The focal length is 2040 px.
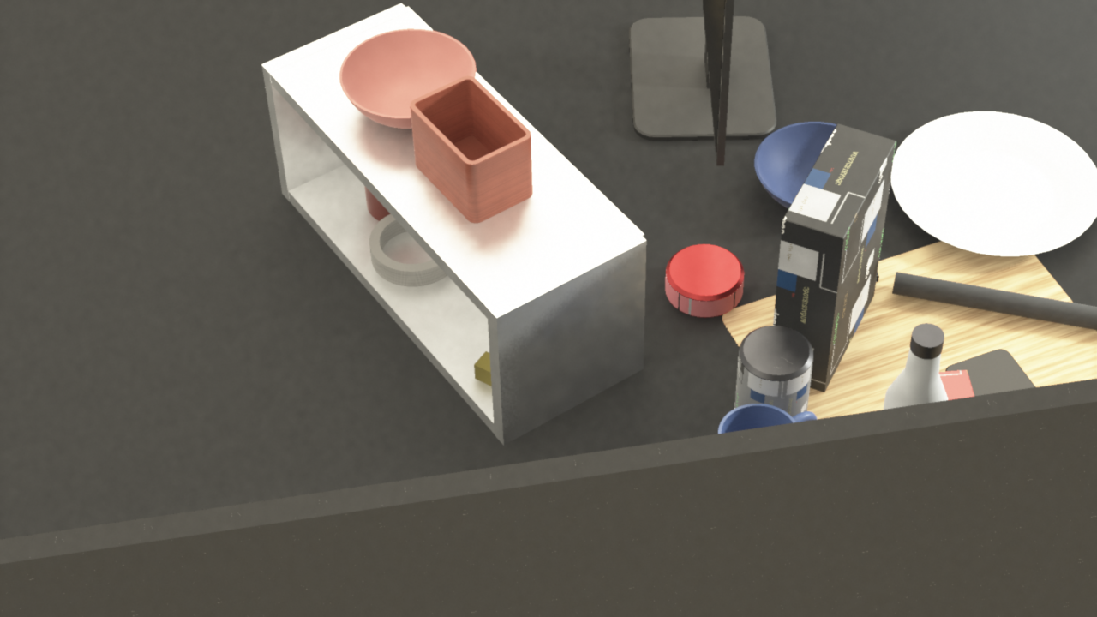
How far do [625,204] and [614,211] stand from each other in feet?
0.936

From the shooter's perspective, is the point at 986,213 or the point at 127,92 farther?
the point at 127,92

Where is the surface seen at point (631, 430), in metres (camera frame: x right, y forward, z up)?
(0.086, 2.107, -0.126)

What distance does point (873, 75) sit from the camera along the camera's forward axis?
8.132 ft

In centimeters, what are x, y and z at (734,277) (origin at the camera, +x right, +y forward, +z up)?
(20.1, 220.4, 3.4)

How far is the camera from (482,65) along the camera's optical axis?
2505 millimetres

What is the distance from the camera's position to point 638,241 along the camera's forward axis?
2.021m

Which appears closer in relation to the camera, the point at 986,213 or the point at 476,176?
the point at 476,176

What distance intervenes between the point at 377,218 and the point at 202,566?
38.67 inches

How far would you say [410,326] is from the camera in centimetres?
219.0

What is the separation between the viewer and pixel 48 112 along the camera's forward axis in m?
2.461

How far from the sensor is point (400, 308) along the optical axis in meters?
2.208

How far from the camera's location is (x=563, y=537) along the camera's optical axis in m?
1.402

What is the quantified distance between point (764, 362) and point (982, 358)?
0.915 feet

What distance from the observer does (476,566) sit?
1.409 metres

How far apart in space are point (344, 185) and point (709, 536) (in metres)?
1.019

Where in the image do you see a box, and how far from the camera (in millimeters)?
[834,246], 1980 millimeters

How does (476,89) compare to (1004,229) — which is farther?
(1004,229)

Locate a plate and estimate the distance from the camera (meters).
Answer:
(996, 183), 2.339 meters
